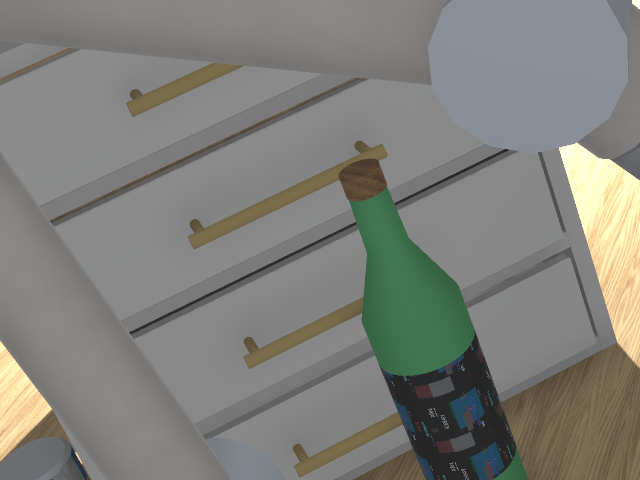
1. So how far is the bottle at (x=427, y=345) from the surface at (x=501, y=321)?
(1) 330 millimeters
(2) 605 millimeters
(3) 180 millimeters
3
2. So how far is the surface at (x=179, y=438) from the surface at (x=503, y=370)?
(1) 477 millimeters
(2) 226 millimeters
(3) 329 millimeters
3
3. So how far is the surface at (x=457, y=349) from the surface at (x=174, y=328)?
(1) 393 millimeters
(2) 221 millimeters
(3) 699 millimeters
2
4. So how far is the surface at (x=395, y=419) from the surface at (x=580, y=333)?
(1) 102 millimeters
(2) 55 millimeters
(3) 29 millimeters
(4) 190 millimeters
4
